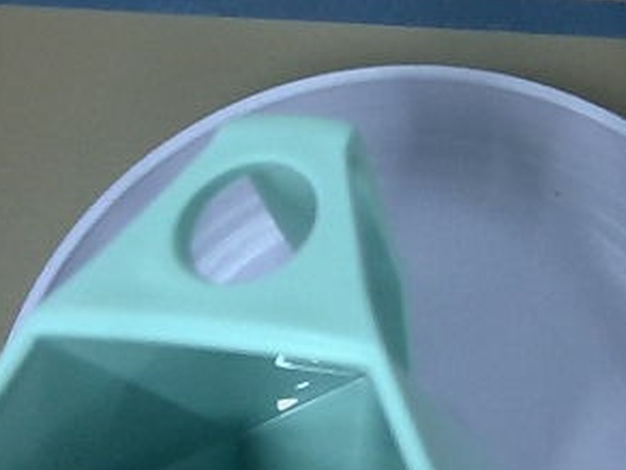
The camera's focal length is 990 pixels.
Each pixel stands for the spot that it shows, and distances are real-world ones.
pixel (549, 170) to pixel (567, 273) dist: 26 millimeters
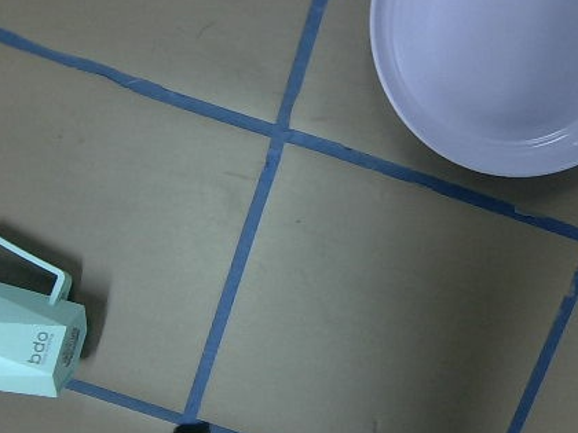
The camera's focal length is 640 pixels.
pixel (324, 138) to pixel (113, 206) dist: 163 millimeters
